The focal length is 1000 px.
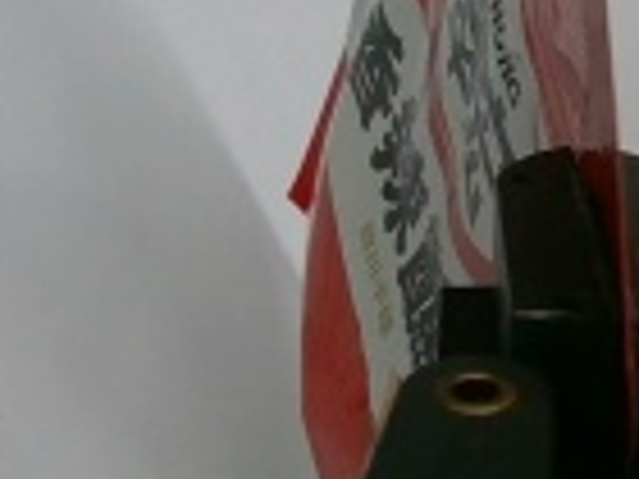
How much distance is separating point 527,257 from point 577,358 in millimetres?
11

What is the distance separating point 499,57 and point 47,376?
228 mm

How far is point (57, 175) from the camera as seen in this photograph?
1.120 ft

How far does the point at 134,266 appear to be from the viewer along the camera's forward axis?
13.12 inches

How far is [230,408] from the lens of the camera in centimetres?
32.1

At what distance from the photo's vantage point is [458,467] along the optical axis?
0.211ft

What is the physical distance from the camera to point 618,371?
79mm

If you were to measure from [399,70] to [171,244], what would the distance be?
0.178 m

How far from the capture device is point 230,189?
0.347 meters

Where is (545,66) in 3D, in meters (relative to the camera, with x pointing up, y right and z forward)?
(0.019, 0.025, 0.106)

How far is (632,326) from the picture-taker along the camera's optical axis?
0.254ft

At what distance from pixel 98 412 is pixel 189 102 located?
0.358 feet

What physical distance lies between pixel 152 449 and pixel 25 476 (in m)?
0.035

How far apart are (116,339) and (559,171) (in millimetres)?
240

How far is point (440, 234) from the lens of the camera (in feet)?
0.536

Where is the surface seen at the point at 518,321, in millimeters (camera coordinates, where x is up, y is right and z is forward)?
(-7, 16, 78)

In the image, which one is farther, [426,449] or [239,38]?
[239,38]

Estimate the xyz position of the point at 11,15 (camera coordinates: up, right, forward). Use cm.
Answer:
(7.8, -10.4, 36.0)

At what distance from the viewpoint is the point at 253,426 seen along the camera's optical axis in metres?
0.320
